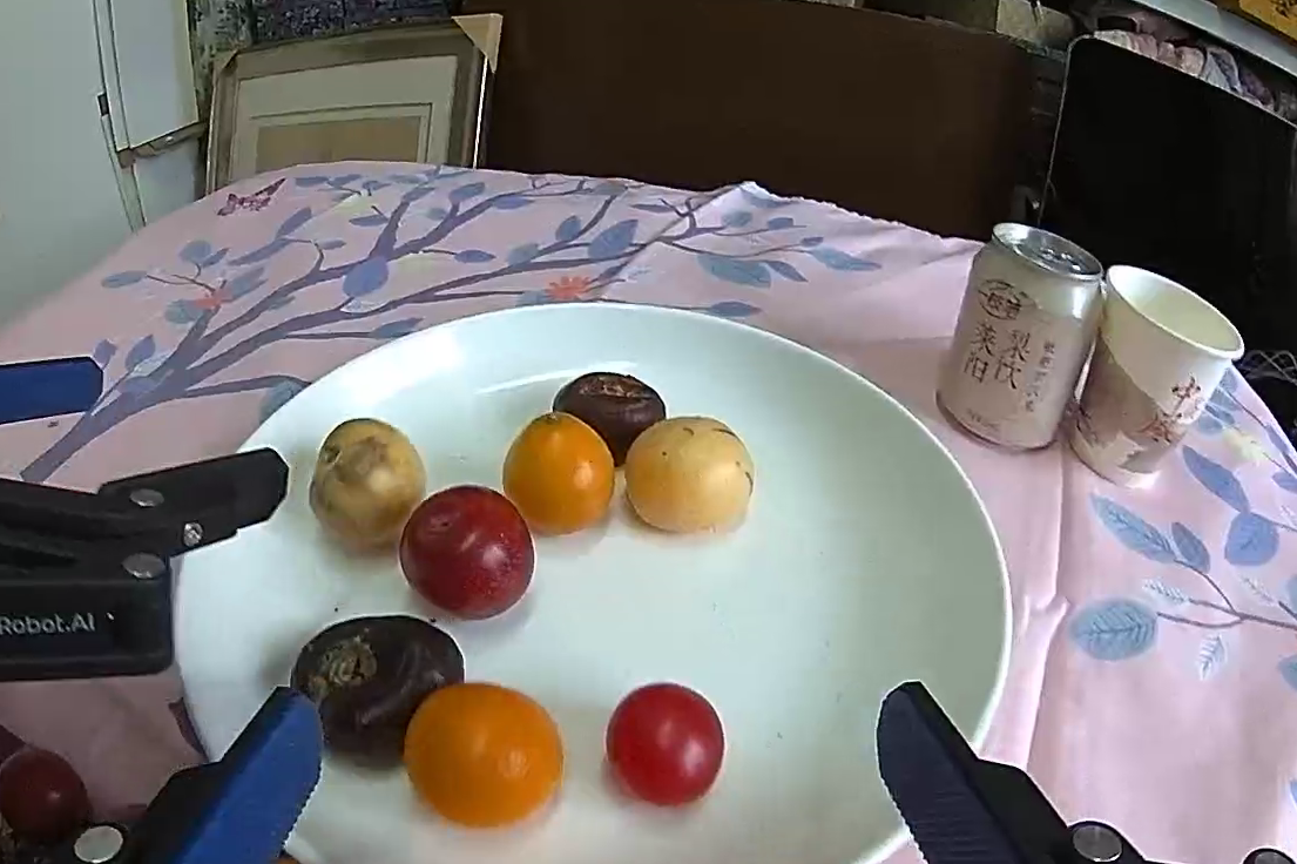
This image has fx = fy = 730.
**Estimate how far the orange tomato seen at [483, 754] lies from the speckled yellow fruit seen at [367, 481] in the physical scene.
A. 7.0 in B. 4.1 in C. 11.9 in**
B.

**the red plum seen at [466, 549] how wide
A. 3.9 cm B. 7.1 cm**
A.

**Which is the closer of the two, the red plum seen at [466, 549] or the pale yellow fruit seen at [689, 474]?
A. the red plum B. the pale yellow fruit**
A.

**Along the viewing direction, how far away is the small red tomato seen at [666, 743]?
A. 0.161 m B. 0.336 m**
A.

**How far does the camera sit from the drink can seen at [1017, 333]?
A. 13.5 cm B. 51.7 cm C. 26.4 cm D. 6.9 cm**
C.

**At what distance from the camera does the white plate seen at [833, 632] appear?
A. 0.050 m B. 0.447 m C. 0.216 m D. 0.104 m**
C.

